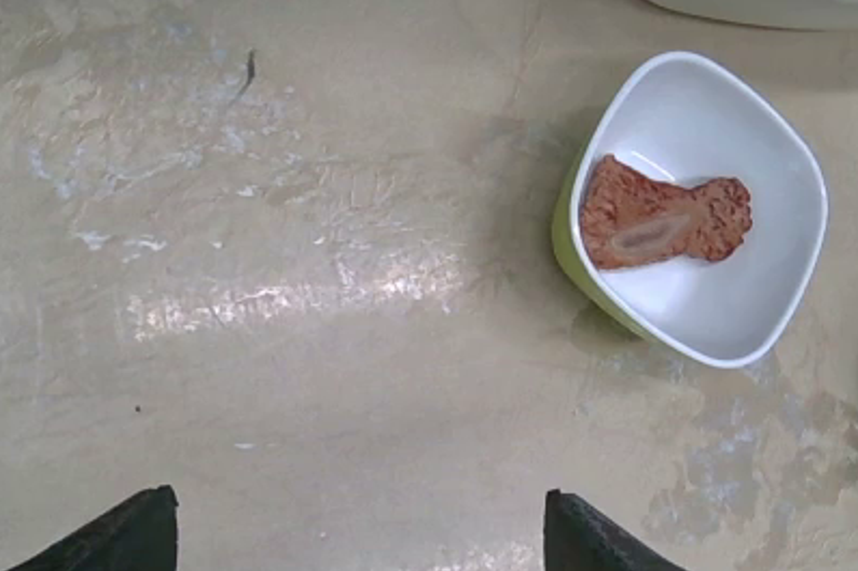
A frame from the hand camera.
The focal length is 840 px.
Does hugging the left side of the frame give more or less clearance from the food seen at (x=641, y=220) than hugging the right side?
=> More.
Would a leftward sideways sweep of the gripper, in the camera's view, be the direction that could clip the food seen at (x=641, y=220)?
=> No.
